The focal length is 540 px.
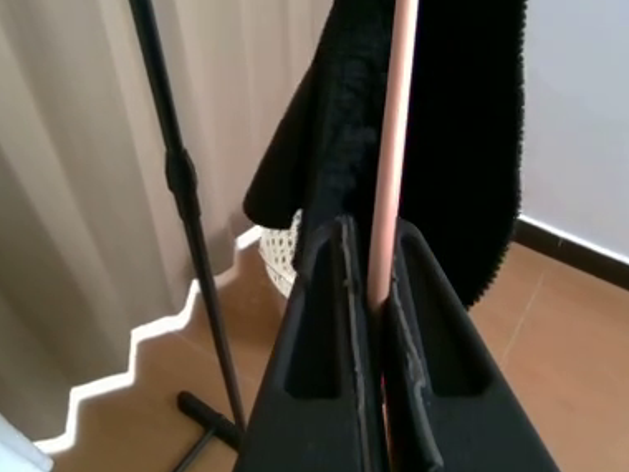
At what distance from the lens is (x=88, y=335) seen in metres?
1.18

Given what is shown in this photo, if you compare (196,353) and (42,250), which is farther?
(196,353)

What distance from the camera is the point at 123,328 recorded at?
126.2 centimetres

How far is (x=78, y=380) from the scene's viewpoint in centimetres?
123.9

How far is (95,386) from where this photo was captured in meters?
1.29

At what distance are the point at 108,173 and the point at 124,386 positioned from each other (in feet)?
1.94

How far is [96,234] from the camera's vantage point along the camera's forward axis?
105.9 centimetres

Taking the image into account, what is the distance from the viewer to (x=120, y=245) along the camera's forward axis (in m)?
1.12

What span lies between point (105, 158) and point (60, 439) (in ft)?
2.27

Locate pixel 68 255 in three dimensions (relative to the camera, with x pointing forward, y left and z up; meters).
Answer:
(1.028, 0.475, -0.039)

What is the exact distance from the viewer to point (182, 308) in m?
1.43

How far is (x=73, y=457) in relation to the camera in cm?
118.5

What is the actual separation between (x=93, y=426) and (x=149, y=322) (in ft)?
0.90

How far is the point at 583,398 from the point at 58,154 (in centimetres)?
128.6

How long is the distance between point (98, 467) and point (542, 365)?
1110 millimetres

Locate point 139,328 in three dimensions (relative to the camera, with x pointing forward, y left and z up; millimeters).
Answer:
(1319, 435, -231)

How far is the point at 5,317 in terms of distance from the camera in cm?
98.3

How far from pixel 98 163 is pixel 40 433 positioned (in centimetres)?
62.5

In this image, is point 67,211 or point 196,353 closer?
point 67,211

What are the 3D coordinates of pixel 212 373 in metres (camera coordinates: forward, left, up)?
(1.340, 0.260, -0.349)
